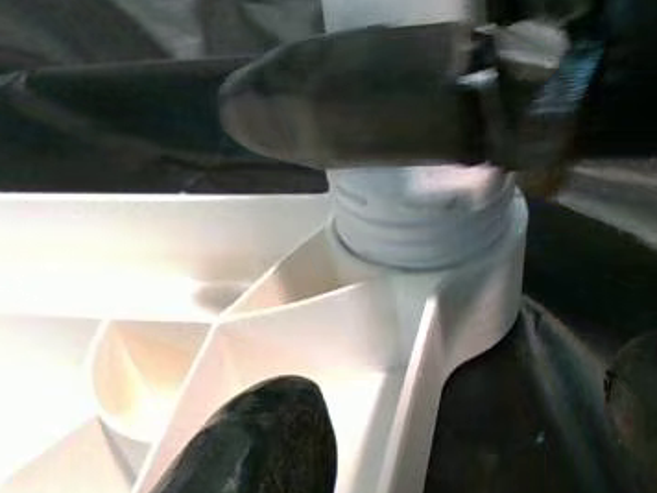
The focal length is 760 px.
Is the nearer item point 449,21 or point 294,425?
point 294,425

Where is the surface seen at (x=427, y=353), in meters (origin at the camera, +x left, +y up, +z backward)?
(-0.023, -0.025, -0.174)

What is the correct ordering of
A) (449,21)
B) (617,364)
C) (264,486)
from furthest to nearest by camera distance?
(449,21), (617,364), (264,486)

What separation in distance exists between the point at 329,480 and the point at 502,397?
108 millimetres

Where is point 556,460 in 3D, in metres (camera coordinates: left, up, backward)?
(-0.056, -0.053, -0.178)

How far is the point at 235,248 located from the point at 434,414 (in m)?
0.078

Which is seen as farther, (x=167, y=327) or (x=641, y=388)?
(x=167, y=327)

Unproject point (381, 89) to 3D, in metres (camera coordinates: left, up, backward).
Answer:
(-0.009, 0.027, -0.132)

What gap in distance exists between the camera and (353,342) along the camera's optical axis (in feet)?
0.634

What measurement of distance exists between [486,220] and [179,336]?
85mm

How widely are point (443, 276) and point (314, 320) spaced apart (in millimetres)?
34

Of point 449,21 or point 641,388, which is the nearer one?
point 641,388

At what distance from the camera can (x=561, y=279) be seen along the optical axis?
0.735 feet

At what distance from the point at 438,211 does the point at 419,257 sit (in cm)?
1.4

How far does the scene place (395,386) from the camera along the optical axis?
190 mm

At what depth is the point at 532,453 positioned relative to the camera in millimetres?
181

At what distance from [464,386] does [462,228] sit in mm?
45

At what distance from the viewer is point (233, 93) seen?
0.159m

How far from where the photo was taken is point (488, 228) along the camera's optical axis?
188 millimetres

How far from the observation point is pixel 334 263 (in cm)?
20.4

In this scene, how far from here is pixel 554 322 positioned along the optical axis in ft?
0.696

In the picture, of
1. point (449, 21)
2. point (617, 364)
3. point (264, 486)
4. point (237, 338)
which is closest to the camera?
point (264, 486)

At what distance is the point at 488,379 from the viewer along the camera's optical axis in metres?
0.201
